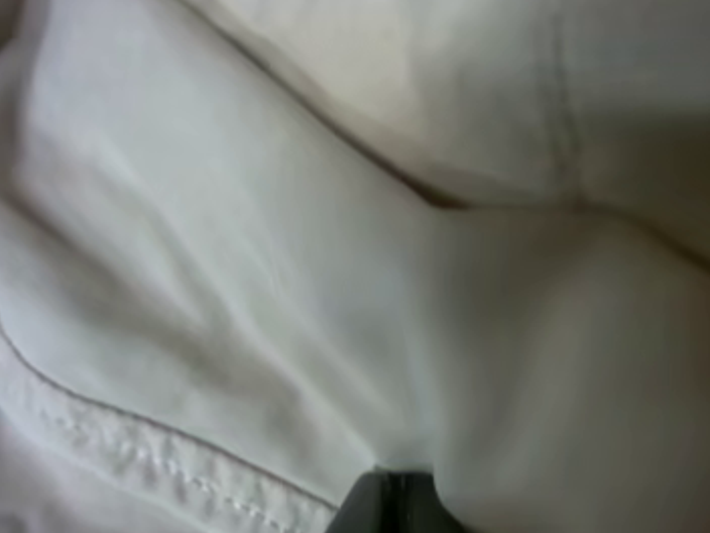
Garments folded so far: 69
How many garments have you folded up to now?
69 garments
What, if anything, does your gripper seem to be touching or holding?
The dark gripper tip appears to be up against the pale fabric, though it's unclear whether it is gripping it.
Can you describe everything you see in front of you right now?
My view is filled with pale off-white or beige cloth, seen very close up and slightly blurry. It has soft folds, a dark crease running across the upper part, and a puckered stitched seam at the lower left. A dark, pointed gripper tip shows at the bottom edge.
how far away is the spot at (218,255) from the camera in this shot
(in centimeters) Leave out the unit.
12.8
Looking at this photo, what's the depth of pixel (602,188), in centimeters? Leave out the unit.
10.3
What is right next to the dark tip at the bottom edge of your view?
Pale, stitched fabric
